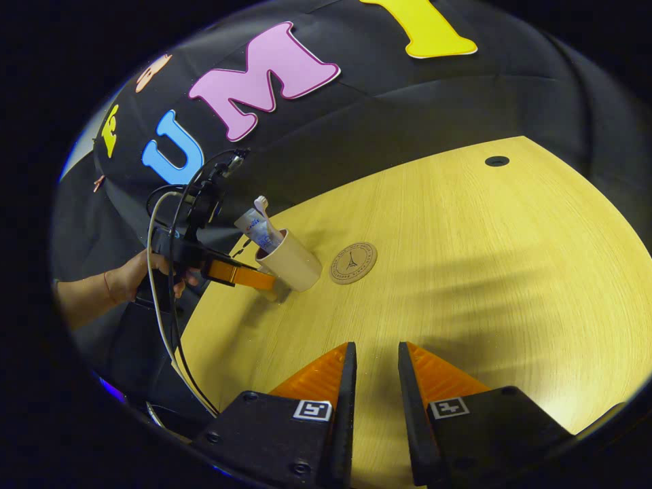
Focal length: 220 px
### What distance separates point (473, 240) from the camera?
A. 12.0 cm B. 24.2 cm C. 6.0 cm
B.

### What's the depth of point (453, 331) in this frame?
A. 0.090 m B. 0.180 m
B.

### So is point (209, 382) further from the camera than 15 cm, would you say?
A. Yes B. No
A.

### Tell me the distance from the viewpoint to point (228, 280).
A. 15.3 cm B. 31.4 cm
B.

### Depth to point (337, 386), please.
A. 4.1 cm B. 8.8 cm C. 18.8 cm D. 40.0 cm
B.

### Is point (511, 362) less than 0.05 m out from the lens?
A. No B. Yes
A.

